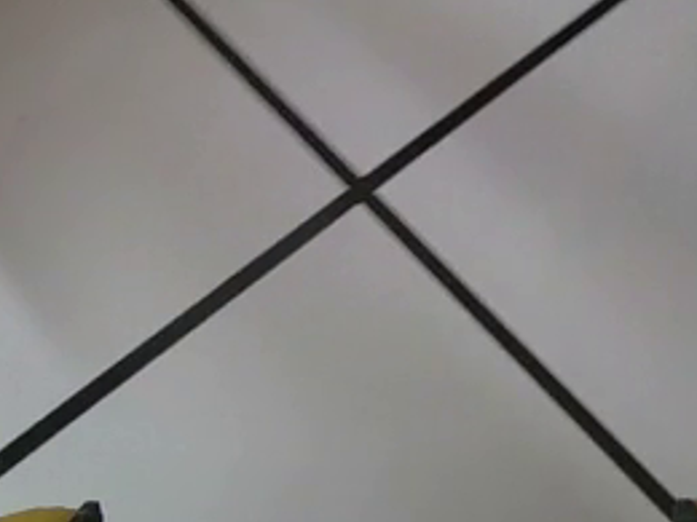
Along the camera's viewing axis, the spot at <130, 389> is 0.192 m out.
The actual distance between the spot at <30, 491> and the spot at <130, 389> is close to 0.023 m.
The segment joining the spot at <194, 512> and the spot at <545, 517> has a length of 0.061 m.
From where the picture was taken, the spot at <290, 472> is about 0.189 m away.
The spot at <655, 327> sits 0.208 m from the camera.
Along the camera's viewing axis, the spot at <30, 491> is 0.183 m out.
